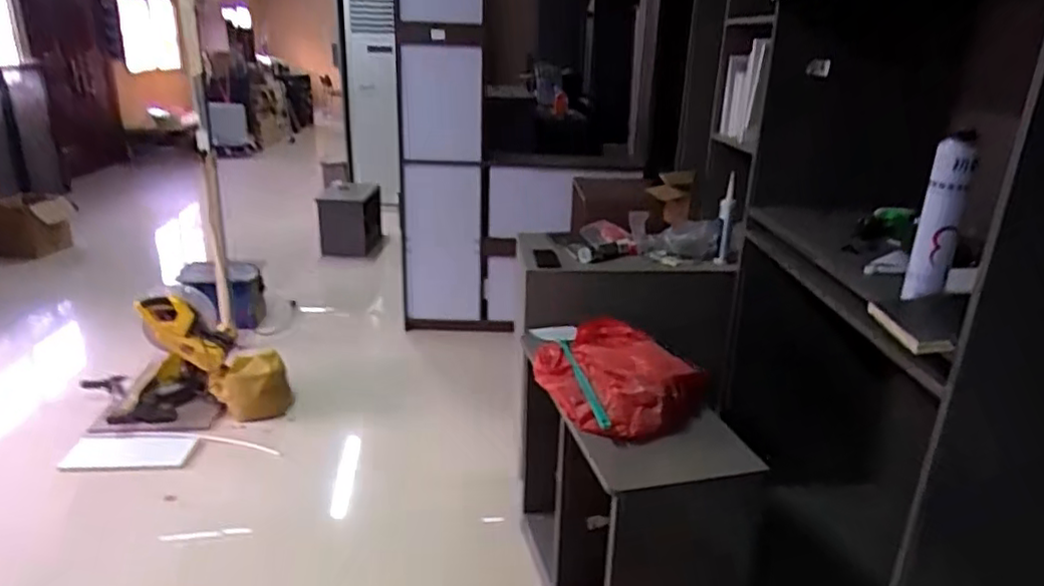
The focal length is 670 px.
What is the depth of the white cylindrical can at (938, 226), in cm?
121.6
